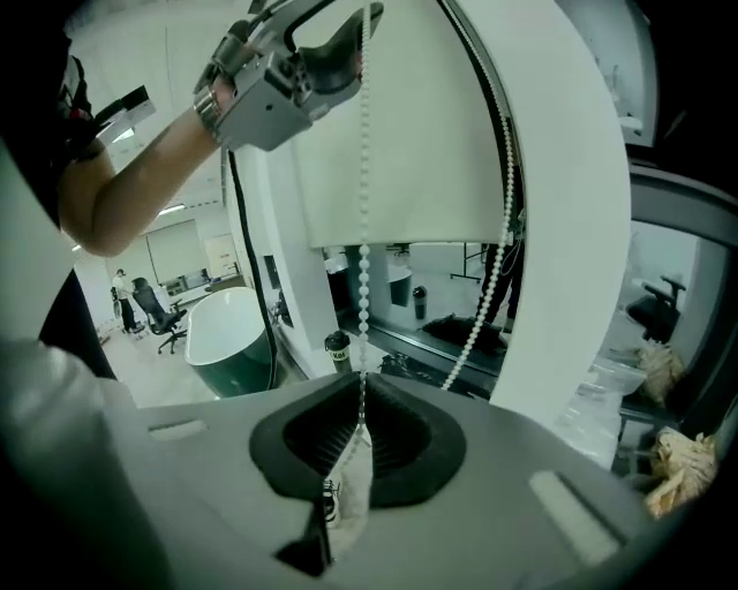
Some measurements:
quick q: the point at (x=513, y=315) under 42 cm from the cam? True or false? False.
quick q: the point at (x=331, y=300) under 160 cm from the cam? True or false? True.
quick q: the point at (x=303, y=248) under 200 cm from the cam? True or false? True.
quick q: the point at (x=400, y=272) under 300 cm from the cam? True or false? True.
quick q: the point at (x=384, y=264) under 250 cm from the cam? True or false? True.
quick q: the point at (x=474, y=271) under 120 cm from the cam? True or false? False.
